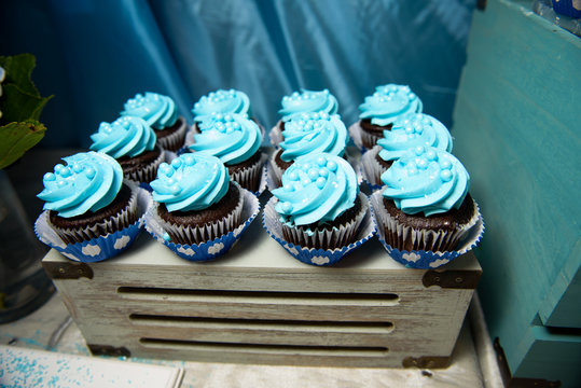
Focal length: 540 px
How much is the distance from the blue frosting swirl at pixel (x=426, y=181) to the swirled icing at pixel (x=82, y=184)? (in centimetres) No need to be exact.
Approximately 23 centimetres.
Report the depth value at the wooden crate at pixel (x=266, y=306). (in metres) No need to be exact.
Approximately 0.40 metres.
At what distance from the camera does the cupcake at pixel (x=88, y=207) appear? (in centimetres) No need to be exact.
Approximately 37 centimetres.
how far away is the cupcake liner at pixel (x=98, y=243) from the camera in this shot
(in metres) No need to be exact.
Approximately 0.37 metres.
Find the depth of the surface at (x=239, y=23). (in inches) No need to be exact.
Approximately 21 inches.
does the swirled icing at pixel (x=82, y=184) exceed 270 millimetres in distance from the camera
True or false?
True.
